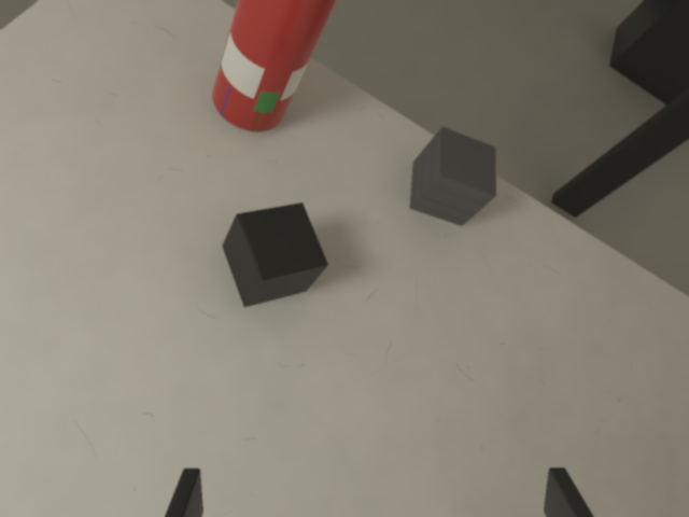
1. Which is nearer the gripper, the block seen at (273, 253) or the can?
block
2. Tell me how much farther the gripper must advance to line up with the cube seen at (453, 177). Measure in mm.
279
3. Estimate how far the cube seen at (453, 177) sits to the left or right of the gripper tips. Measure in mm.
right by 72
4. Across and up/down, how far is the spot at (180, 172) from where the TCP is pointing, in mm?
left by 112; up by 44
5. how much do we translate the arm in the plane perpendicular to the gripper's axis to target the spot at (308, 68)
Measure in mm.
left by 32; up by 112
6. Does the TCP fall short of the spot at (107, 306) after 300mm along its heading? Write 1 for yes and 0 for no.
0
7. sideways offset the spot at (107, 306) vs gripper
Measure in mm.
left by 138
